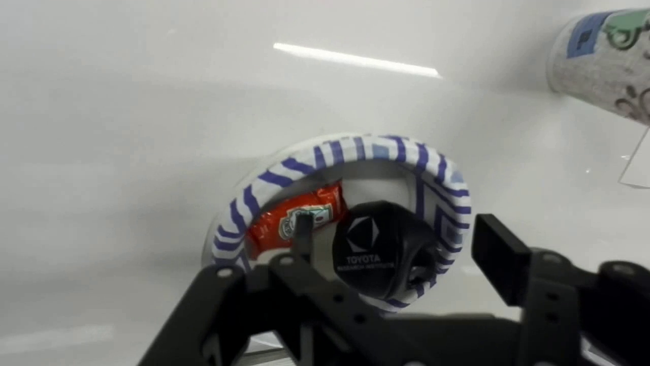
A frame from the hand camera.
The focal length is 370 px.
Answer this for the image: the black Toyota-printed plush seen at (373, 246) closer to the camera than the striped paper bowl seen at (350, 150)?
Nope.
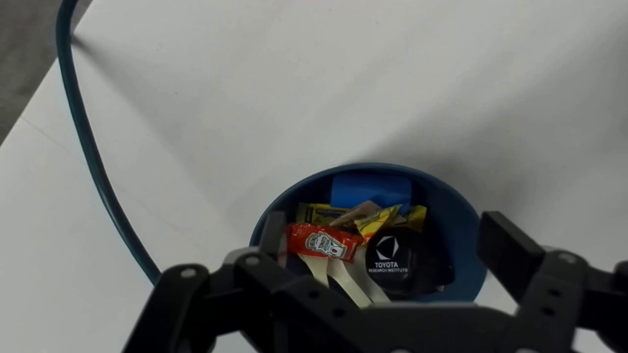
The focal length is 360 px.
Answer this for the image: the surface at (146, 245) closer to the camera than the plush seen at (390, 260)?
Nope.
